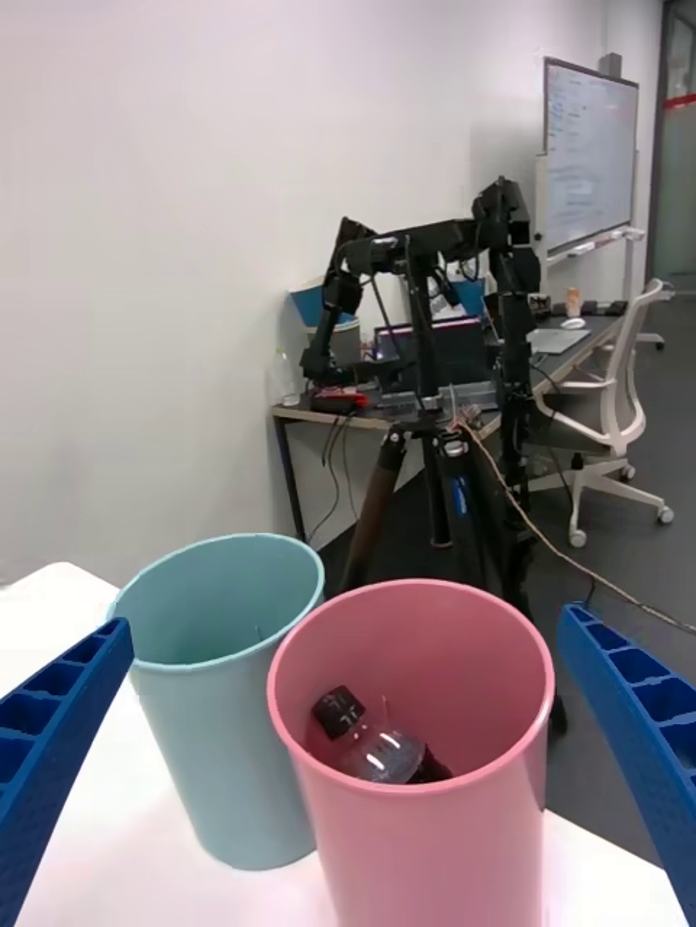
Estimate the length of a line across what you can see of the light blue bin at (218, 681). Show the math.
Actual span ≈ 25.9 cm
Opposite edges: (209, 854), (221, 538)
Apparent span = √((221 − 209)² + (854 − 538)²) = 316 px
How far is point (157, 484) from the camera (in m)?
1.719
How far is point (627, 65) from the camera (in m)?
4.477
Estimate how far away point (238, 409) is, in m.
1.916
